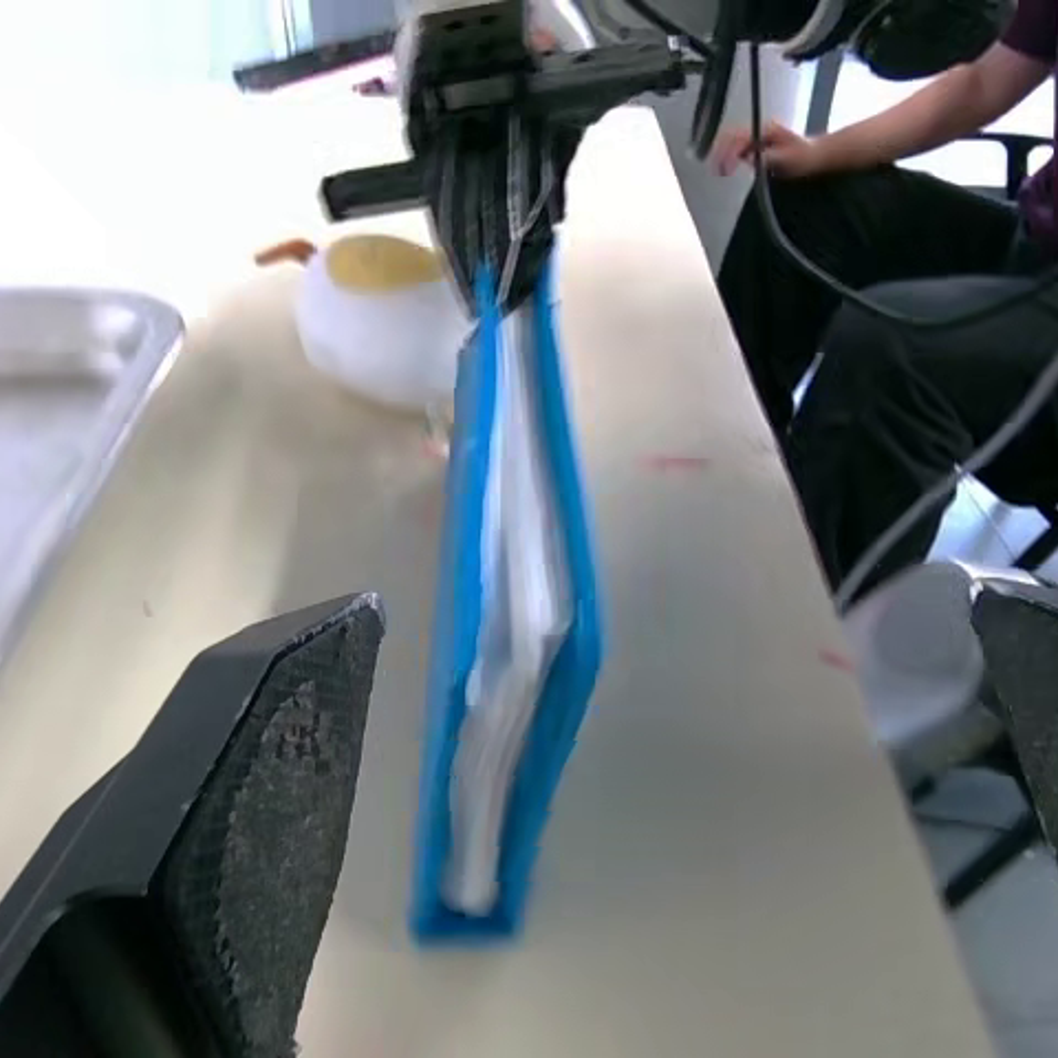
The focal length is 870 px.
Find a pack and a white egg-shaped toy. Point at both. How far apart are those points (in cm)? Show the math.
Pack: pixel (510, 600), depth ≈ 13.7 cm
White egg-shaped toy: pixel (380, 320), depth ≈ 29.1 cm
Offset across the image ≈ 10.2 cm
Depth offset = 29.1 - 13.7 = 15.4 cm
Total distance = √(offset across the image² + depth offset²) = √(10.2² + 15.4²) = 18.5 cm
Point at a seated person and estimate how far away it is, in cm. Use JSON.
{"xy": [942, 115], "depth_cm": 94.0}
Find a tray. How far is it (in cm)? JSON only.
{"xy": [84, 353], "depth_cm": 32.7}
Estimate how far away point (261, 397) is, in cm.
31.8
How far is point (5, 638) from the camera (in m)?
0.22
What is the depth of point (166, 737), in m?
0.07
